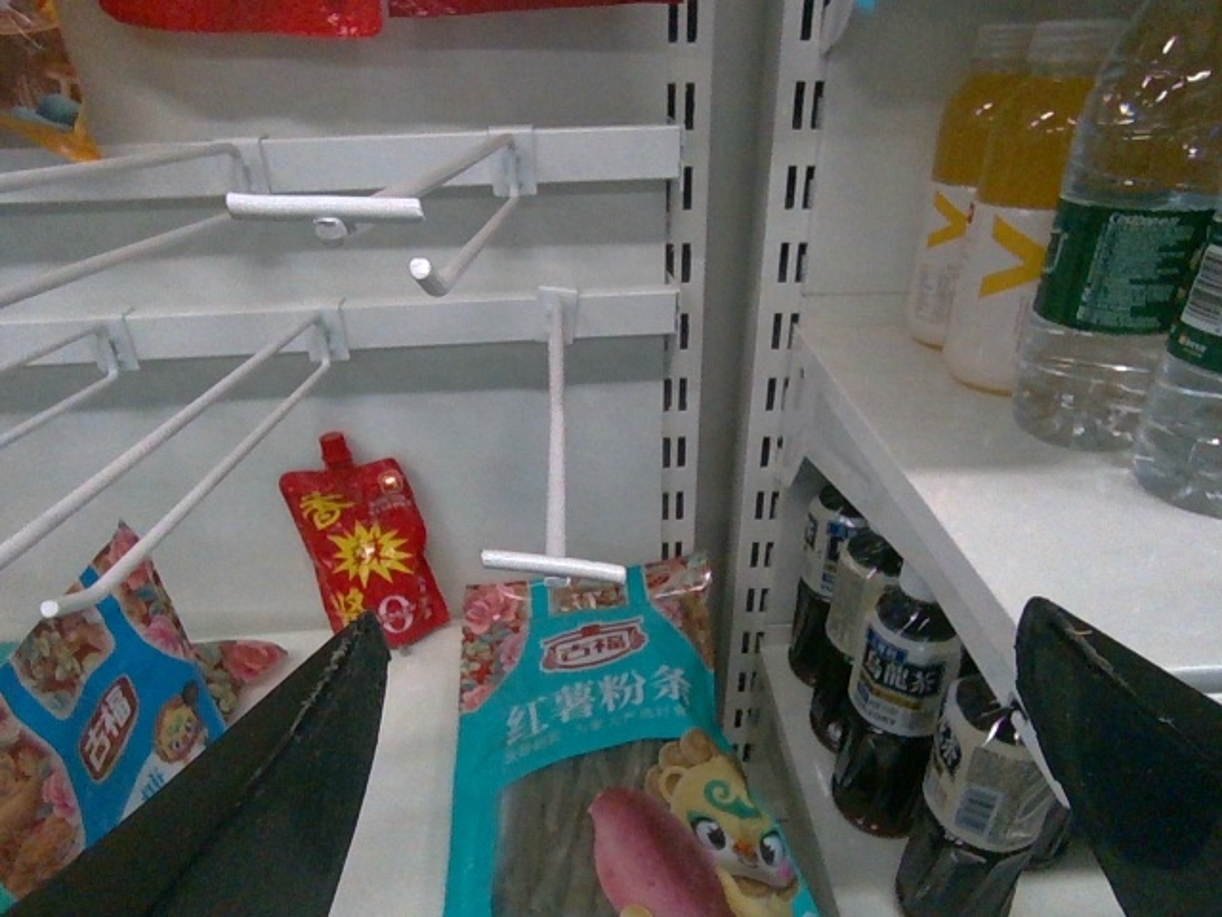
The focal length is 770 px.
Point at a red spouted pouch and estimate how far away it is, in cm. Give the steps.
Position in the image: (358, 516)
Edge pixels: (312, 559), (423, 518)
Span in pixels = sqrt((423 - 312)^2 + (559 - 518)^2) = 118 px
Actual span ≈ 8.7 cm
Distance from the camera = focal length * actual span / span in pixels = 770 * 8.7 / 118 = 56.8 cm
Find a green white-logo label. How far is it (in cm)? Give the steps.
Position in the image: (1117, 268)
Edge pixels: (1116, 334), (1126, 208)
Span in pixels = sqrt((1126 - 1116)^2 + (334 - 208)^2) = 126 px
Actual span ≈ 5.4 cm
Distance from the camera = focal length * actual span / span in pixels = 770 * 5.4 / 126 = 33.0 cm
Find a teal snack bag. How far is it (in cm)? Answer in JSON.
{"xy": [604, 803], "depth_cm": 41.9}
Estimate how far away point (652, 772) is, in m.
0.43
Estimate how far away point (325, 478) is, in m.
0.55
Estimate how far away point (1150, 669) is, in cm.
8.3
